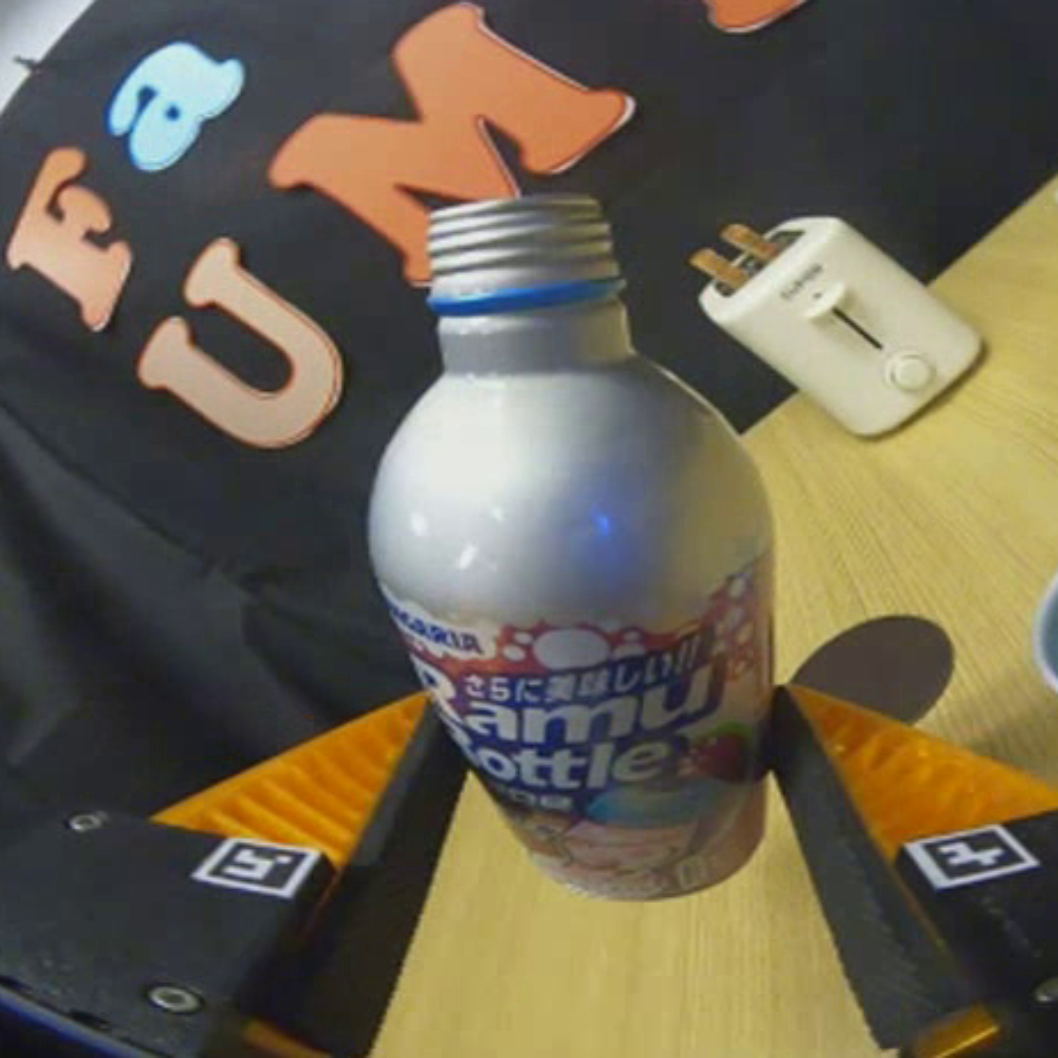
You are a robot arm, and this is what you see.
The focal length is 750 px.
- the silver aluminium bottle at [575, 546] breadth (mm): 63
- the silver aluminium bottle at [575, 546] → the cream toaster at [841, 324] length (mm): 455
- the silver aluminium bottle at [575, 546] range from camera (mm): 100
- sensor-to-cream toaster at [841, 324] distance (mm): 503
